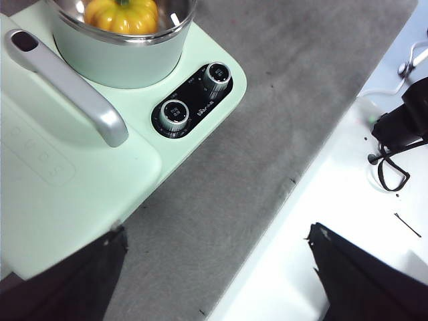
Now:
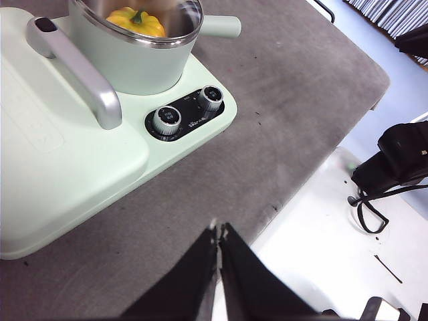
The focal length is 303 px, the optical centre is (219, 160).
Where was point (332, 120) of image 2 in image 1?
[352, 64]
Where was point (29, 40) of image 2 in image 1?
[11, 55]
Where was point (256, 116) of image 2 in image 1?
[267, 76]
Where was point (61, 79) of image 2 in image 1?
[55, 96]
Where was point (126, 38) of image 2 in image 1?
[114, 41]
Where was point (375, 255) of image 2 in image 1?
[395, 213]
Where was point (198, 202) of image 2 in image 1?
[216, 188]
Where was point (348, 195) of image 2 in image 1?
[368, 153]
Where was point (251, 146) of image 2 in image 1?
[265, 115]
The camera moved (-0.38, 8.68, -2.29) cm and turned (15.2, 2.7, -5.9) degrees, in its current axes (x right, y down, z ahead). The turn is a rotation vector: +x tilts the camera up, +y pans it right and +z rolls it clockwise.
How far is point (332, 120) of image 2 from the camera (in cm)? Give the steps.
In image 1: (352, 64)
Lens distortion: small
Corrected for the turn = (352, 64) rotated by (-15.2, -2.7, 5.9) degrees = (335, 161)
Shift in y = 161 - 120 = 41 px
Pixels from centre = 161 - 160 = 1 px
Depth = (focal length * move down - pixels from centre * move ahead) / shift = (303 * 8.68 - 1 * (-2.29)) / 41 = (2630.04 - (-2.29)) / 41 = 2632.33 / 41 = 64.2 cm
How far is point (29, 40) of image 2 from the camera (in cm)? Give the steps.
In image 1: (11, 55)
Lens distortion: small
Corrected for the turn = (11, 55) rotated by (-15.2, -2.7, 5.9) degrees = (11, 117)
Shift in y = 117 - 40 = 77 px
Pixels from centre = 117 - 160 = -43 px
Depth = (focal length * move down - pixels from centre * move ahead) / shift = (303 * 8.68 - (-43) * (-2.29)) / 77 = (2630.04 - 98.47) / 77 = 2531.57 / 77 = 32.9 cm
